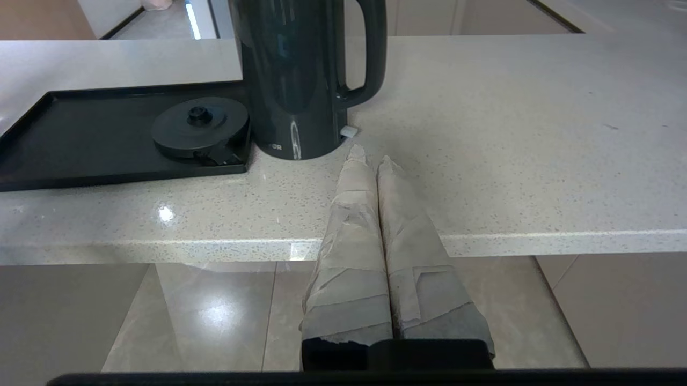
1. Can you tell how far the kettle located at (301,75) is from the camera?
39 cm
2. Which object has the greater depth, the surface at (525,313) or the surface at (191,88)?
The surface at (525,313)
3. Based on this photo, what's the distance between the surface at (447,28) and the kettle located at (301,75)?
169 cm
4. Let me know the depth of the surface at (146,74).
64 cm
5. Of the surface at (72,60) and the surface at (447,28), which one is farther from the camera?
The surface at (447,28)
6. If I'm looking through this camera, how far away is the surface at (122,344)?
117 cm
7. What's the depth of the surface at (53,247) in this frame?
36 cm
